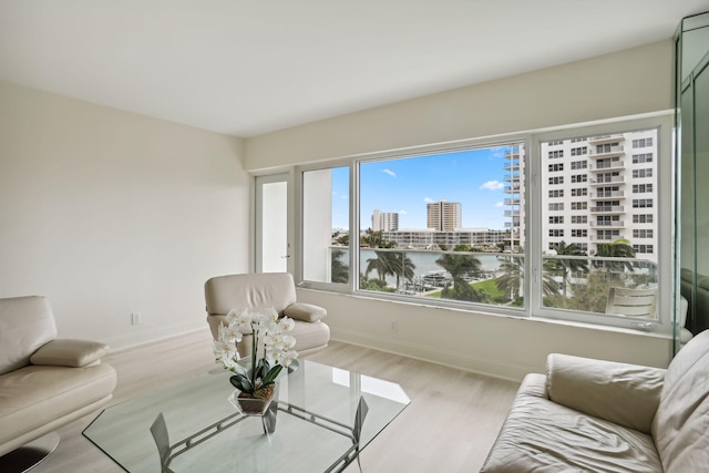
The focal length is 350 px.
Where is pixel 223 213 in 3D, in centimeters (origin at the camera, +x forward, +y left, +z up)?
(470, 178, 32)

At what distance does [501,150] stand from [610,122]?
816 mm

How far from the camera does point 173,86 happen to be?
123 inches

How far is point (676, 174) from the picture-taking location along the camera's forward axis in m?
2.31

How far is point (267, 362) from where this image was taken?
169 cm

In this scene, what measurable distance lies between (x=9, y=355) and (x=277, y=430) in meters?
1.84

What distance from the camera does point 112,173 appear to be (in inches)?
144

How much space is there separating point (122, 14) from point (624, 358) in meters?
4.06

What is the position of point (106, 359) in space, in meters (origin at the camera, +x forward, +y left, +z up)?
(3.42, 2.45, -1.22)

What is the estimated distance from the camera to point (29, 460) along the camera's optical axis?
1.87 metres

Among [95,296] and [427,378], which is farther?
[95,296]

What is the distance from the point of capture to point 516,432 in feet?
4.66

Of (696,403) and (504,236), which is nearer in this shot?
(696,403)

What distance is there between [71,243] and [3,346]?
152cm

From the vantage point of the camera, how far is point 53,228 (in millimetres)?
3266

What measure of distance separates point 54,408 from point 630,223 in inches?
152

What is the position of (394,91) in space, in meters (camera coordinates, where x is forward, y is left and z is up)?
(3.27, -0.38, 1.37)

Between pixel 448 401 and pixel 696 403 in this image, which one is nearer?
pixel 696 403

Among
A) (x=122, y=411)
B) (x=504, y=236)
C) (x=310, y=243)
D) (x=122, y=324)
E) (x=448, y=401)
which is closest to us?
(x=122, y=411)

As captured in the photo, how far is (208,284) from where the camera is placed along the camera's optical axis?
3.14 m

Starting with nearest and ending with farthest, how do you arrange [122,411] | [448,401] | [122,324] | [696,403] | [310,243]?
[696,403]
[122,411]
[448,401]
[122,324]
[310,243]

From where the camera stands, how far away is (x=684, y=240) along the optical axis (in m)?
2.19

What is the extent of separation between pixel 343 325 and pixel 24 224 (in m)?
3.19
